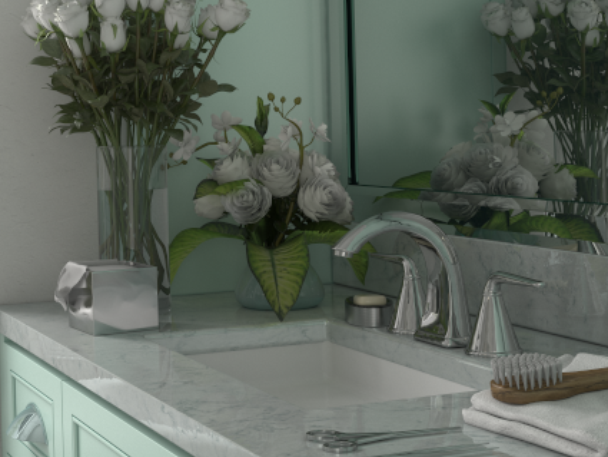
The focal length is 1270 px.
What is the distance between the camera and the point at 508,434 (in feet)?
4.66

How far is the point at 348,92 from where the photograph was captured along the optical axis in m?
2.60

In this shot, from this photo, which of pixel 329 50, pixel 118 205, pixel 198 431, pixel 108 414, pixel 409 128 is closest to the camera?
pixel 198 431

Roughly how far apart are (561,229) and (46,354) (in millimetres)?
847

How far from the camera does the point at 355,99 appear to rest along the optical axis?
2.59 m

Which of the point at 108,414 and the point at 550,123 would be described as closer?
the point at 108,414

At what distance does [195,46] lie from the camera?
2524 millimetres

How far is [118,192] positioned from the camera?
7.37 ft

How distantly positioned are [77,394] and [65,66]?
62cm

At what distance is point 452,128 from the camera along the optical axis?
7.50 feet

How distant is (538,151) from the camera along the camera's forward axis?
81.7 inches

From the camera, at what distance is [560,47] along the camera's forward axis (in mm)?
2010

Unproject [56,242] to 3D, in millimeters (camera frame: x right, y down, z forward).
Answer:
(-488, 30, 2479)

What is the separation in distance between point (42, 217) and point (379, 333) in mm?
756

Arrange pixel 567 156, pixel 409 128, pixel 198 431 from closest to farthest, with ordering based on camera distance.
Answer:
pixel 198 431 → pixel 567 156 → pixel 409 128

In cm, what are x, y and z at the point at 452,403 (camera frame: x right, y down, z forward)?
(18, 21, 159)

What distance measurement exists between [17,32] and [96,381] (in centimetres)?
87

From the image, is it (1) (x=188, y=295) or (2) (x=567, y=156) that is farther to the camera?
(1) (x=188, y=295)

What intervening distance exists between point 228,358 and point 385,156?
567 mm

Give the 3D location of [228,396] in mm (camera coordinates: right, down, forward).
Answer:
(-97, 212, 1629)

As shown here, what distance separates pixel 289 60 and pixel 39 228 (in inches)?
24.5

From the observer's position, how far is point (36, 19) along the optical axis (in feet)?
7.31
